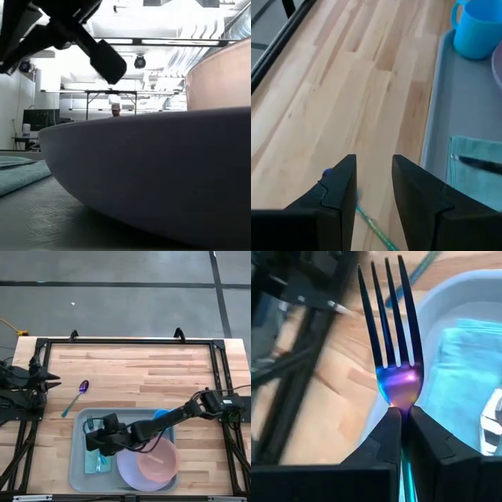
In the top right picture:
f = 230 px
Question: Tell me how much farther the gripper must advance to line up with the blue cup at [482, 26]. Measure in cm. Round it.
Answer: 34 centimeters

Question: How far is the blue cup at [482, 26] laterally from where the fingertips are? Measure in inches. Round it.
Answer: 8 inches right

